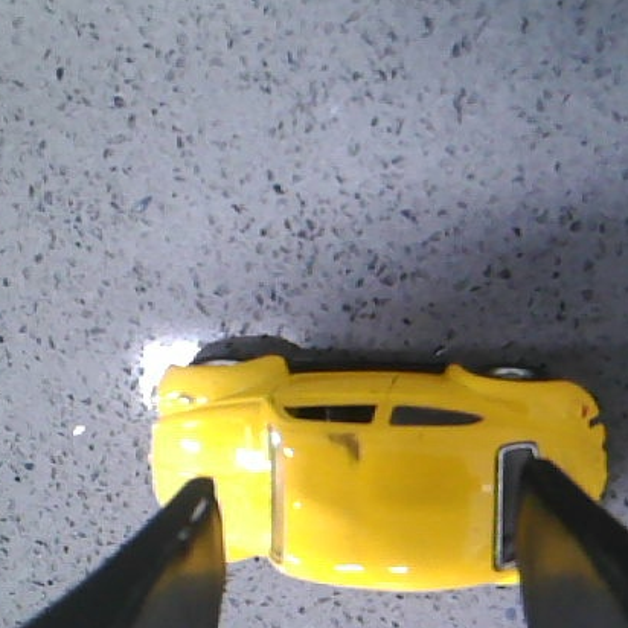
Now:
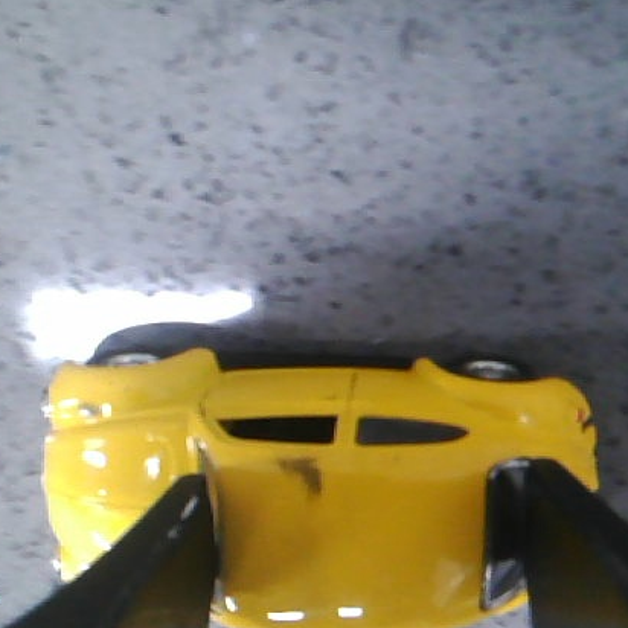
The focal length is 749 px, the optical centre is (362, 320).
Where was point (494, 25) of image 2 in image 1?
[530, 90]
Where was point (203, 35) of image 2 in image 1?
[298, 108]
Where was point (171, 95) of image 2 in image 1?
[275, 156]
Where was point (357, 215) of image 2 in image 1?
[423, 247]
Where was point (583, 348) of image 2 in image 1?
[619, 358]
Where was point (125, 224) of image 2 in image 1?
[238, 258]
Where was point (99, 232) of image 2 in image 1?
[218, 264]
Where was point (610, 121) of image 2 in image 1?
out of view
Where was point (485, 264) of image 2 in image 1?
[530, 286]
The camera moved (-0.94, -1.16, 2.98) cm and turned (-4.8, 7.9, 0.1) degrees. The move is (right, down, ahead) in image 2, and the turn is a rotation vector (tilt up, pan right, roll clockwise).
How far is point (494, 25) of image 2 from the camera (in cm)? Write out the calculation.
Match in image 1: (530, 90)
Lens distortion: small
With the camera's turn undone = (530, 90) rotated by (4.8, -7.9, -0.1) degrees = (427, 25)
Shift in x = 427 - 494 = -67 px
Pixels from centre = 427 - 362 = 65 px
Depth = (focal length * move right - pixels from centre * move ahead) / shift = (749 * (-0.94) - 65 * 2.98) / (-67) = (-704.06 - 193.7) / (-67) = -897.76 / (-67) = 13.4 cm
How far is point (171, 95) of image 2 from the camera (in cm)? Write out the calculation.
Match in image 1: (275, 156)
Lens distortion: small
With the camera's turn undone = (275, 156) rotated by (4.8, -7.9, -0.1) degrees = (164, 84)
Shift in y = 84 - 95 = -11 px
Pixels from centre = 84 - 320 = -236 px
Depth = (focal length * move down - pixels from centre * move ahead) / shift = (749 * (-1.16) - (-236) * 2.98) / (-11) = (-868.84 - (-703.28)) / (-11) = -165.56 / (-11) = 15.1 cm
